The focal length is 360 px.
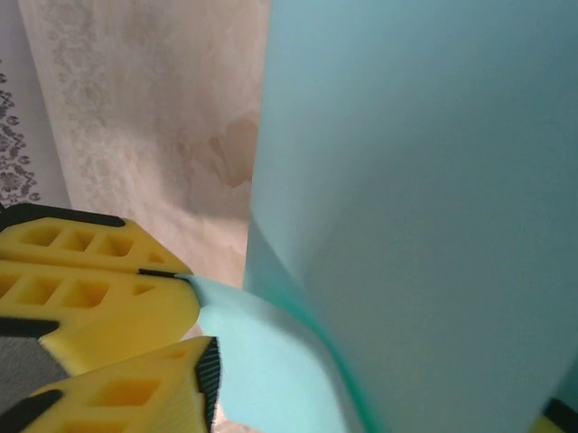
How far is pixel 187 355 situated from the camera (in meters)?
0.079

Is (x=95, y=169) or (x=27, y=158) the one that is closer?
(x=95, y=169)

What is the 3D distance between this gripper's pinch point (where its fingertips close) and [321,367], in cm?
2.0

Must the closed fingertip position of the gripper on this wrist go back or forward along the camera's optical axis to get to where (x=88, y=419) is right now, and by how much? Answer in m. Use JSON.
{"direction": "back", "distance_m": 0.035}

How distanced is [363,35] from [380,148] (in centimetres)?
2.6

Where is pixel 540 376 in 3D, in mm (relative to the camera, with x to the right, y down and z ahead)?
(49, 30, 68)

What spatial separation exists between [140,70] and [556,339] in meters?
0.210

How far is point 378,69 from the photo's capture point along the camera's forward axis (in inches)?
3.14

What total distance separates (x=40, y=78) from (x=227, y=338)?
0.529 metres

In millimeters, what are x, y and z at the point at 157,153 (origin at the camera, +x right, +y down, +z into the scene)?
(-75, -38, 203)

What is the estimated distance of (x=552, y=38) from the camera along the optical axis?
2.18 inches

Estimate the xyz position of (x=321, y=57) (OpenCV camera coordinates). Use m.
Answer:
(0.008, -0.043, 0.092)

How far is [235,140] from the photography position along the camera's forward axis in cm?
13.5

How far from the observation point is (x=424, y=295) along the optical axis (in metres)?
0.086

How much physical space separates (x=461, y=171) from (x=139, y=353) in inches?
3.76

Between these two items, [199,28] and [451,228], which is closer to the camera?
[451,228]

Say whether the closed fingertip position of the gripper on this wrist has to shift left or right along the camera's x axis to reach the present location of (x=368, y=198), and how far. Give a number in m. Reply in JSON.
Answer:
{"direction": "right", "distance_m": 0.020}

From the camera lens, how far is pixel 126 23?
0.191 meters

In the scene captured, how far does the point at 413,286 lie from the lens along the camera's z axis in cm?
8.7

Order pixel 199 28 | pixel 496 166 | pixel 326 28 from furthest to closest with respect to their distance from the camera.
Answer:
pixel 199 28, pixel 326 28, pixel 496 166

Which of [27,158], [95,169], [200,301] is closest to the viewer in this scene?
[200,301]

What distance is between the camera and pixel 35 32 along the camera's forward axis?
41.7 cm

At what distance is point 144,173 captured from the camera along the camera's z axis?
23.1 centimetres

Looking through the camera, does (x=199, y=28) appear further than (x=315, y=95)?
Yes

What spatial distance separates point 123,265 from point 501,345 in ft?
0.335

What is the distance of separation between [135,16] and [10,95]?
1.572 ft

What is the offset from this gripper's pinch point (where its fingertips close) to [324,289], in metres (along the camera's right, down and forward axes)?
(0.010, -0.014, 0.016)
